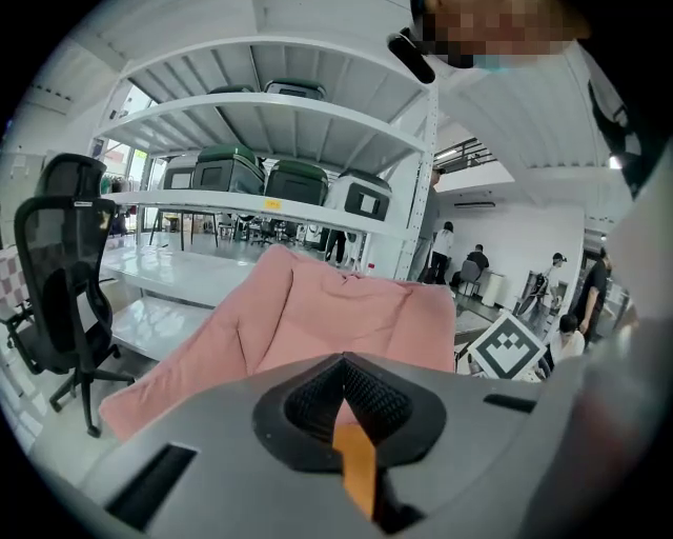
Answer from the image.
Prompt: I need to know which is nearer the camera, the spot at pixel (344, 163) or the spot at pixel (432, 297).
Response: The spot at pixel (432, 297) is closer.

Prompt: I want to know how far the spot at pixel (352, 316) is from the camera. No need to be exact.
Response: 0.44 m or so.

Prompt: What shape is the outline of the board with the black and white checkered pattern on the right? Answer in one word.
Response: Square

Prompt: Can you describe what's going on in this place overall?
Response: This is a fisheye view of a bright, white indoor workspace, with a gripper in front holding something orange near a pink cushioned item. Behind it is a white metal shelving unit with green, grey and black bins, and a black mesh office chair stands on the left. Several people are standing, sitting or working in the background on the right.

